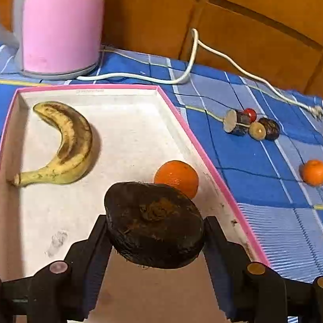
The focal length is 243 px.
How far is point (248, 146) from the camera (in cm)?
33.1
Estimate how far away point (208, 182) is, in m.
0.22
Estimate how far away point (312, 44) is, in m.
0.49
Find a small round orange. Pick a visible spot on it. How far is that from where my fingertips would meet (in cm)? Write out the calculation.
Where the fingertips would meet: at (155, 220), depth ≈ 13.1 cm
Small round orange: at (177, 177), depth ≈ 19.8 cm
Ahead = object depth - fingertip depth = 19.8 - 13.1 = 6.7 cm
Right of the fingertips ≈ 1.7 cm
Down from the fingertips ≈ -1.8 cm
Distance = √(ahead² + right² + down²) = √(6.7² + 1.7² + (-1.8)²) = 7.1 cm
